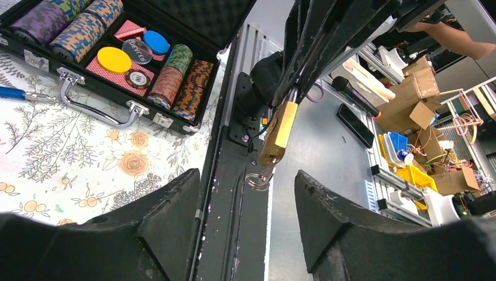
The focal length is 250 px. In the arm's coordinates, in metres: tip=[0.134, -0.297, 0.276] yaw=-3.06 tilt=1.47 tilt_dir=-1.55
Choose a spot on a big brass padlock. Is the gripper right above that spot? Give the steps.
Big brass padlock: at (283, 119)
Spot straight below the gripper: (140, 247)
Error right in the image: about 0.007 m
Error up in the image: about 0.025 m
Image right, in the arm's axes = (cos(yaw), sin(yaw)) = (cos(-3.06), sin(-3.06)) = (-0.997, -0.082)
Image up, in the arm's axes = (-sin(yaw), cos(yaw)) = (0.082, -0.997)
Move = error right * image right + error up * image up = 0.007 * (-0.997, -0.082) + 0.025 * (0.082, -0.997) = (-0.005, -0.025) m
New position = tip + move = (0.134, -0.297) + (-0.005, -0.025) = (0.129, -0.322) m
Distance to move = sqrt((-0.005)^2 + (-0.025)^2) = 0.025 m
Lined up (within 0.02 m)? 0.025 >= 0.02, so no
